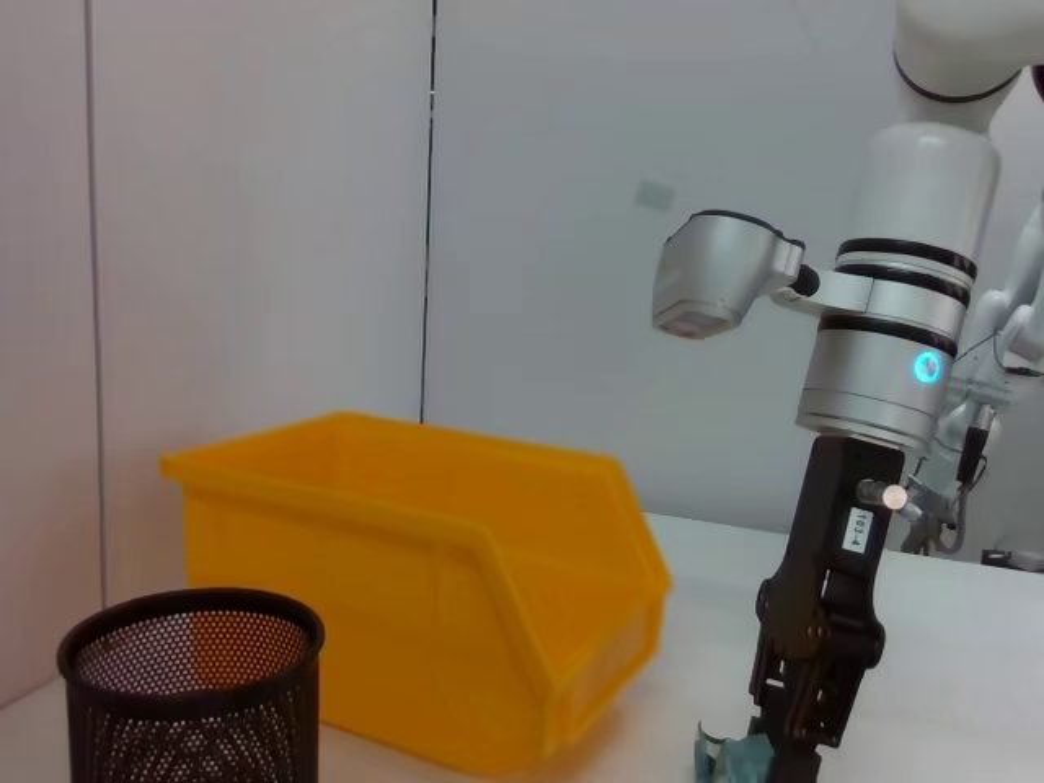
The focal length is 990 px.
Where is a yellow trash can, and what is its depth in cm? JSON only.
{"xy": [424, 588], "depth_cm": 41.9}
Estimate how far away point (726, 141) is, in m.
0.784
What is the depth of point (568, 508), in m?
0.521
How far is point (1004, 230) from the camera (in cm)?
204.5
